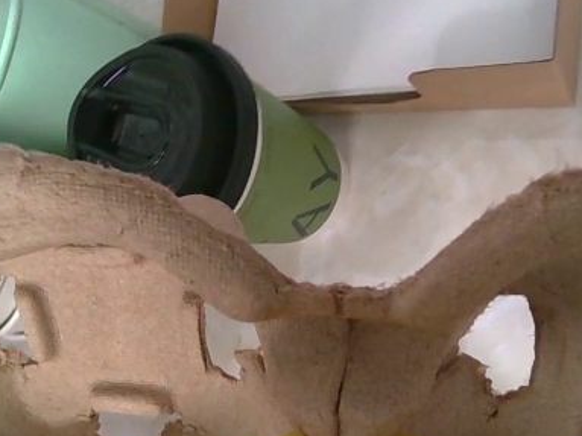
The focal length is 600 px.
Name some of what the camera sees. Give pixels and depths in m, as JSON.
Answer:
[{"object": "takeout coffee", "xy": [211, 135], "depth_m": 0.221}, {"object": "brown pulp cup carrier", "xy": [341, 327], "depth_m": 0.075}]

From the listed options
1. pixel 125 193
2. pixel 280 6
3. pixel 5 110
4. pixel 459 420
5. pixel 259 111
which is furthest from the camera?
pixel 280 6

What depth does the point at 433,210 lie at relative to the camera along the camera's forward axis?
0.294 m

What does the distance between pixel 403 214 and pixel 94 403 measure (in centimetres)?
21.8

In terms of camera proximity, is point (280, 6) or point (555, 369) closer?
point (555, 369)

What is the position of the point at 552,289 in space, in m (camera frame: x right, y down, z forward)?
(0.036, 0.010, 0.079)

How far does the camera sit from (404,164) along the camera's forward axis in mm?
306

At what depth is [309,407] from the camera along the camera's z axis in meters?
0.078

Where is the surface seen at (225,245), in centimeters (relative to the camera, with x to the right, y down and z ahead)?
(-0.8, 0.3, 7.3)

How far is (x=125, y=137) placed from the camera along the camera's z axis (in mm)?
246

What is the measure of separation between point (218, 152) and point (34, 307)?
0.132 meters

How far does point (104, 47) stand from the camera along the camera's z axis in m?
0.310

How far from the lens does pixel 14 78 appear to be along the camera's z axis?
276 millimetres

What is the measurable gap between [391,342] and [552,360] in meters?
0.029

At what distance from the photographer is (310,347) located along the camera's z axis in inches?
2.99

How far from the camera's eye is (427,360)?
76 millimetres

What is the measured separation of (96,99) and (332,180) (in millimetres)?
114

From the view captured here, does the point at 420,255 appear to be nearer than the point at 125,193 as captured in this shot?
No
